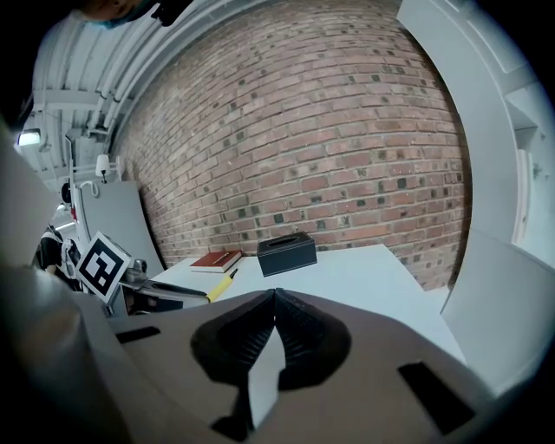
Q: How far is point (x=357, y=198) from where the picture was taken?
A: About 456 millimetres
Q: Tell me the distance from the viewpoint to point (x=158, y=261).
A: About 874 millimetres
Q: Depth-wise, which is further back, the utility knife near (x=219, y=286) or point (x=241, y=247)?
A: Point (x=241, y=247)
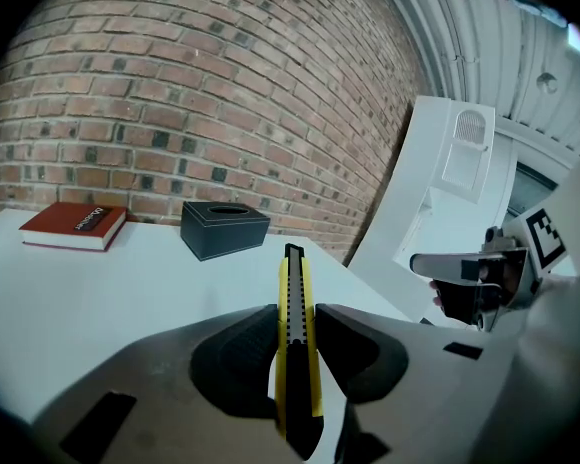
Q: How far is point (x=186, y=161) from where the picture was taken?
A: About 333 millimetres
Q: Tell me the distance from the viewpoint to point (x=206, y=228).
A: About 270 millimetres
Q: Depth-wise, which is further back, point (x=353, y=242) or point (x=328, y=184)?
A: Point (x=353, y=242)
